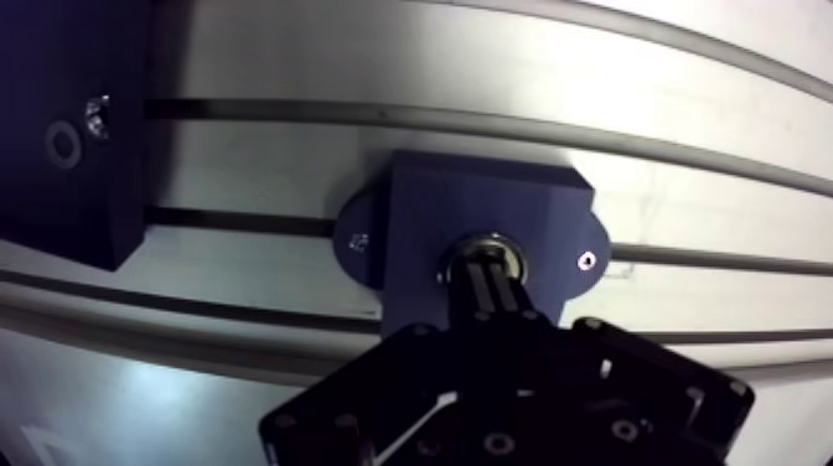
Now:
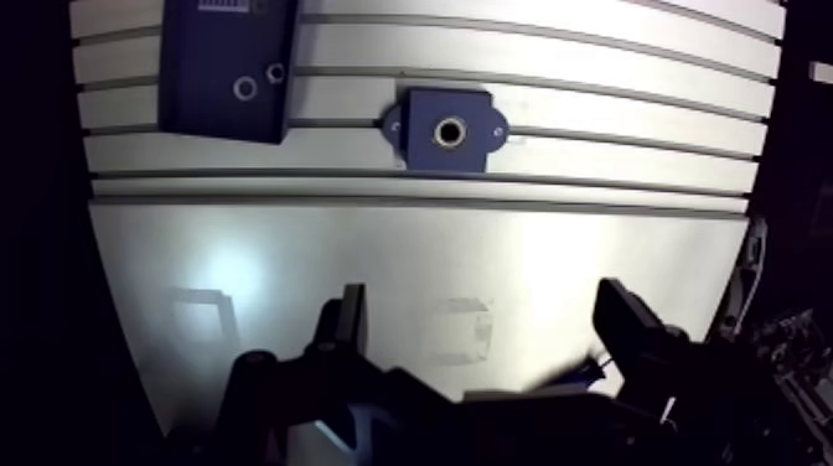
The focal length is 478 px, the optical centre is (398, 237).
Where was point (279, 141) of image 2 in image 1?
[115, 267]
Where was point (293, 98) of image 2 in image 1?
[150, 164]
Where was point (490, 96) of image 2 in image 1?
[586, 187]
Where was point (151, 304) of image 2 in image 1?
[23, 438]
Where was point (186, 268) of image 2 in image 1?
[48, 412]
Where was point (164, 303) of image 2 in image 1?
[36, 442]
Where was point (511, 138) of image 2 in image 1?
[610, 268]
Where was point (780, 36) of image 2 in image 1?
out of view
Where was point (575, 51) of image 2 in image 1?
[748, 93]
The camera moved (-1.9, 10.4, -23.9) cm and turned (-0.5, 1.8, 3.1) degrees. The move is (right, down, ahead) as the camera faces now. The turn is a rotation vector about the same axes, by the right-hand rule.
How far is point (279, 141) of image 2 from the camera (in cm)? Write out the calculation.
In image 1: (115, 267)
Lens distortion: too large to triangulate
Estimated depth ~ 41.1 cm
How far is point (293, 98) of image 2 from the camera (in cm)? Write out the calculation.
In image 1: (150, 164)
Lens distortion: too large to triangulate
Estimated depth ~ 42.6 cm
